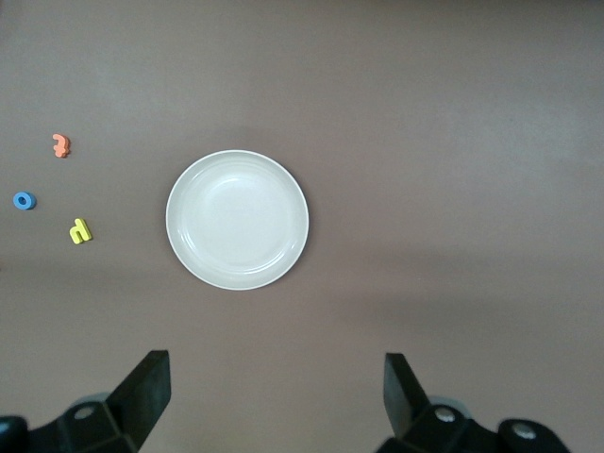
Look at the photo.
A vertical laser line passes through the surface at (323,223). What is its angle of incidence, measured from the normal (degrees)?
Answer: 0°
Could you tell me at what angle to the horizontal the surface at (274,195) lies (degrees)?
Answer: 9°
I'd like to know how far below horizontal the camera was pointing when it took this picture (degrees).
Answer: 81°
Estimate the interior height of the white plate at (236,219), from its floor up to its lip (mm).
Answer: 16 mm
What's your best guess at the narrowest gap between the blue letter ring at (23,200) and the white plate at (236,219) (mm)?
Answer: 192 mm
